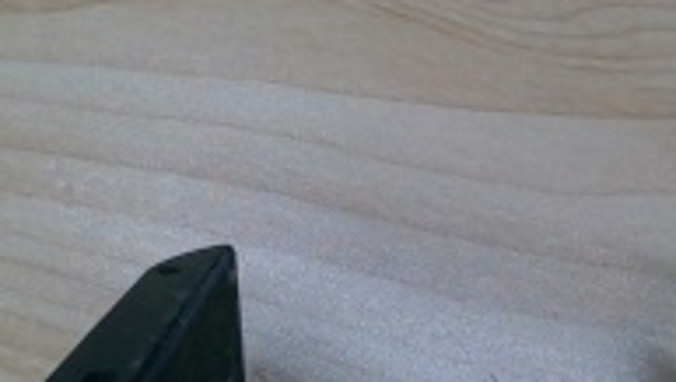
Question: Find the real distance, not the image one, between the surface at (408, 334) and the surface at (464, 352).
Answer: 8 millimeters

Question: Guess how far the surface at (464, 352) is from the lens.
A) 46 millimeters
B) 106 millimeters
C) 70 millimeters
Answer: B) 106 millimeters

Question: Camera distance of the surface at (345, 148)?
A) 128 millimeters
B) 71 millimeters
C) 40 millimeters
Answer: A) 128 millimeters

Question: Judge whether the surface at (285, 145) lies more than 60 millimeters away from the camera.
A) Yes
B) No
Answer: A) Yes

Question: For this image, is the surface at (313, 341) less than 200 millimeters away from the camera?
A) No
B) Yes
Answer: B) Yes

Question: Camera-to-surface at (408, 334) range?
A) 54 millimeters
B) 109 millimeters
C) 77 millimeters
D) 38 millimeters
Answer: B) 109 millimeters

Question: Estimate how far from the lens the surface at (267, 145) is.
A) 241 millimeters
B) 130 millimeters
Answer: B) 130 millimeters

